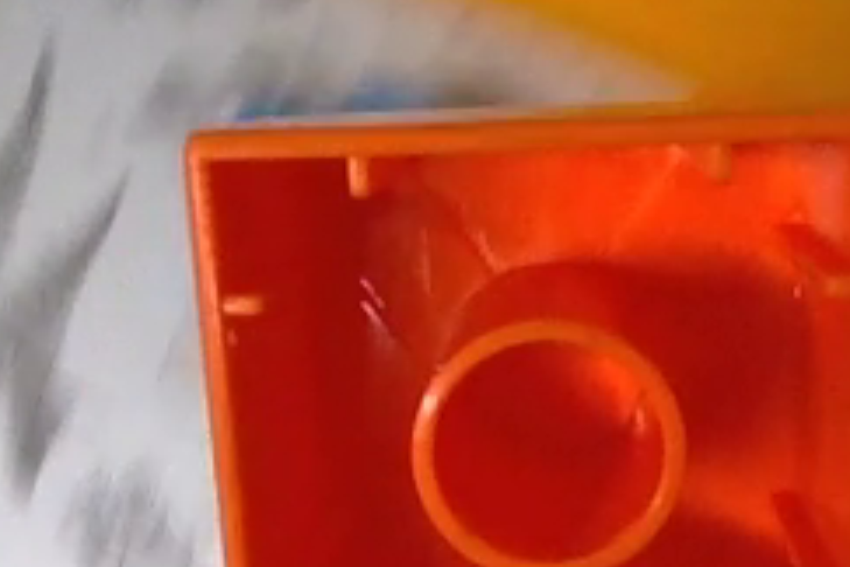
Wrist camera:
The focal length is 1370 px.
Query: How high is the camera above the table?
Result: 20.2 centimeters
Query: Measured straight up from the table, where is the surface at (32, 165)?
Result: 0.0 centimeters
